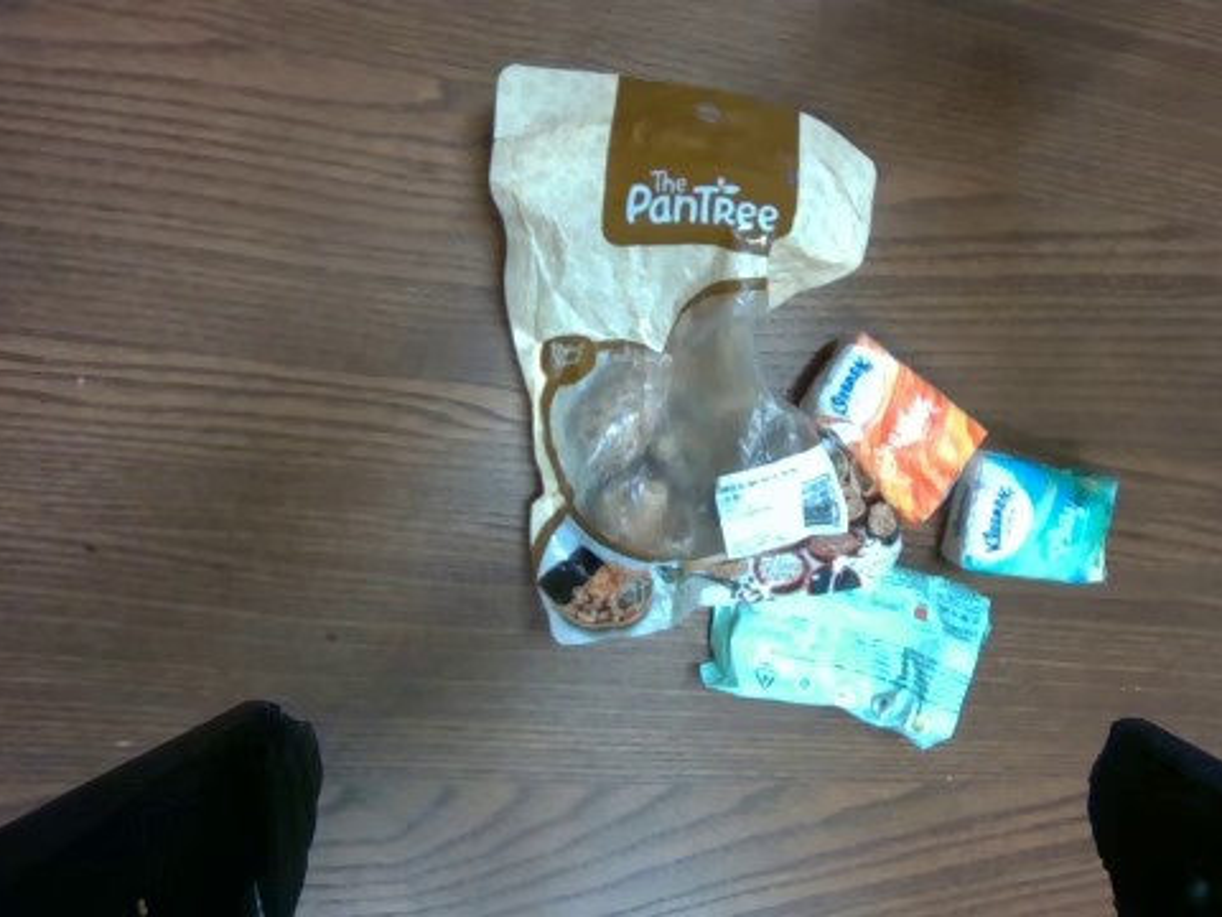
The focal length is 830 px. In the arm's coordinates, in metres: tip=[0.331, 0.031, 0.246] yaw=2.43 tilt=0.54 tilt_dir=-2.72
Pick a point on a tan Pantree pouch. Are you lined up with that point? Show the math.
Tan Pantree pouch: pixel (683, 194)
Where the gripper would land: (541, 562)
Gap right in the image: about 0.042 m
Gap up in the image: about 0.132 m
Image right, in the arm's axes = (cos(yaw), sin(yaw)) = (cos(2.43), sin(2.43)) = (-0.757, 0.653)
Image up, in the arm's axes = (-sin(yaw), cos(yaw)) = (-0.653, -0.757)
Move = gap right * image right + gap up * image up = 0.042 * (-0.757, 0.653) + 0.132 * (-0.653, -0.757) = (-0.118, -0.072) m
New position = tip + move = (0.331, 0.031) + (-0.118, -0.072) = (0.213, -0.041) m
Length of the move = sqrt((-0.118)^2 + (-0.072)^2) = 0.138 m
Lined up (within 0.02 m)? 0.138 >= 0.02, so no
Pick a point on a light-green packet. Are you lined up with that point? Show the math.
Light-green packet: pixel (864, 650)
Where the gripper would land: (541, 562)
Gap right in the image: about 0.132 m
Gap up in the image: about -0.037 m
Image right, in the arm's axes = (cos(yaw), sin(yaw)) = (cos(2.43), sin(2.43)) = (-0.757, 0.653)
Image up, in the arm's axes = (-sin(yaw), cos(yaw)) = (-0.653, -0.757)
Move = gap right * image right + gap up * image up = 0.132 * (-0.757, 0.653) + (-0.037) * (-0.653, -0.757) = (-0.076, 0.114) m
New position = tip + move = (0.331, 0.031) + (-0.076, 0.114) = (0.255, 0.145) m
Length of the move = sqrt((-0.076)^2 + 0.114^2) = 0.137 m
Lined up (within 0.02 m)? 0.137 >= 0.02, so no
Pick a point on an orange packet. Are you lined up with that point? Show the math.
Orange packet: pixel (882, 408)
Where the gripper would land: (541, 562)
Gap right in the image: about 0.138 m
Gap up in the image: about 0.064 m
Image right, in the arm's axes = (cos(yaw), sin(yaw)) = (cos(2.43), sin(2.43)) = (-0.757, 0.653)
Image up, in the arm's axes = (-sin(yaw), cos(yaw)) = (-0.653, -0.757)
Move = gap right * image right + gap up * image up = 0.138 * (-0.757, 0.653) + 0.064 * (-0.653, -0.757) = (-0.146, 0.042) m
New position = tip + move = (0.331, 0.031) + (-0.146, 0.042) = (0.185, 0.073) m
Length of the move = sqrt((-0.146)^2 + 0.042^2) = 0.152 m
Lined up (within 0.02 m)? 0.152 >= 0.02, so no
